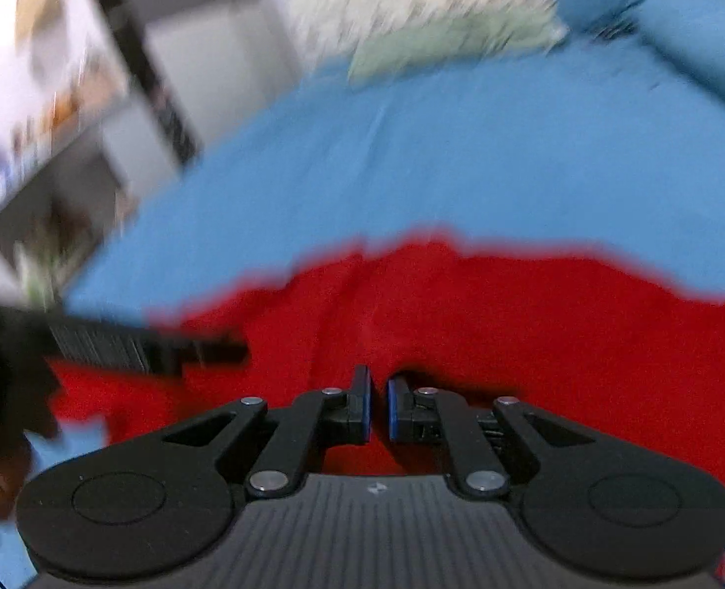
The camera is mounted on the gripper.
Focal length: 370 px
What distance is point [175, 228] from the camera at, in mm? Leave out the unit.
637

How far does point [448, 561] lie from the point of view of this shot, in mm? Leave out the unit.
40

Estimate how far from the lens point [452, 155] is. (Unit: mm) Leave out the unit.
463

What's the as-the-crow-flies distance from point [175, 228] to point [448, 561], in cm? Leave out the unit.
72.2

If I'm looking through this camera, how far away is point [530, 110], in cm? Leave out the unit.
50.6

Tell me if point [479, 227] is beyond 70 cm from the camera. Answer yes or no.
no

